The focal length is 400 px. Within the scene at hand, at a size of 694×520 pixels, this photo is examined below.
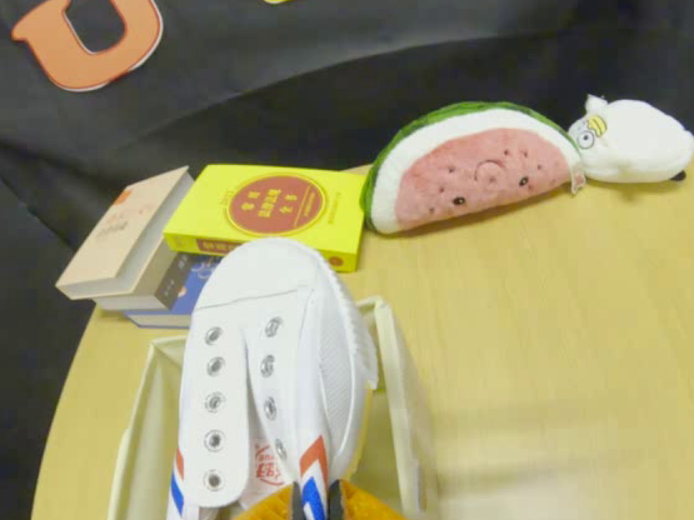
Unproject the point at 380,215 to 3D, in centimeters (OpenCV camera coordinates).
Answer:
(4.3, -6.5, 50.8)

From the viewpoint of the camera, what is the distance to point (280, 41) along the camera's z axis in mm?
593

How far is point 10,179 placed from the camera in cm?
71.1

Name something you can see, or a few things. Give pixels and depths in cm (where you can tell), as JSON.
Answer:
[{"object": "open white storage box", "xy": [403, 399]}, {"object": "white canvas shoe", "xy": [268, 374], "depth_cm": 14.7}, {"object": "small white plush", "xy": [634, 143], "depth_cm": 41.1}, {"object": "watermelon plush", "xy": [474, 168], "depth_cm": 45.2}, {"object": "yellow box", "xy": [274, 211], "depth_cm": 52.4}]

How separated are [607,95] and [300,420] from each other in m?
0.87

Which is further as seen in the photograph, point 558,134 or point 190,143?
point 190,143

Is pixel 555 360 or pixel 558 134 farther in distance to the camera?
pixel 558 134

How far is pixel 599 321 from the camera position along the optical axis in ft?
1.16

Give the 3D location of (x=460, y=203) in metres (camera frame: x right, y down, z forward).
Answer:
(0.140, -0.083, 0.480)

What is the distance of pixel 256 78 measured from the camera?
0.64 metres

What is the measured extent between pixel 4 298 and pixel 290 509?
94.0 cm

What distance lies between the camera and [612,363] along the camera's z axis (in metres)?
0.31

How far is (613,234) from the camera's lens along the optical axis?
0.43 meters

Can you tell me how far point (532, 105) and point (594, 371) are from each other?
23.04 inches

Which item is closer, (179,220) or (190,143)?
(179,220)

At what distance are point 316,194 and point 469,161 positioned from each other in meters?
0.21

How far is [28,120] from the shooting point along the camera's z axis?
24.74 inches

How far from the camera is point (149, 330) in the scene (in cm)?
54.9
